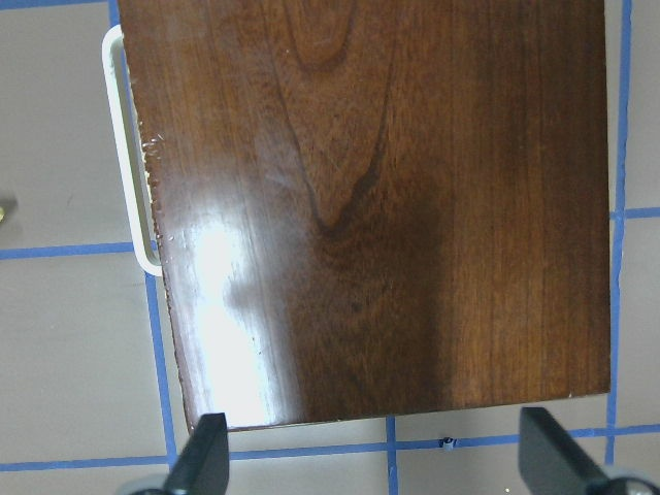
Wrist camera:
1. What planar nudge makes the fingers point straight at the white handle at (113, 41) in cm? A rough figure will do.
The alignment correction needed for the white handle in the end effector's frame is 16 centimeters left and 17 centimeters up.
2. What's the range from the camera to the white handle in cm? A rough figure will do.
The depth of the white handle is 31 centimeters.
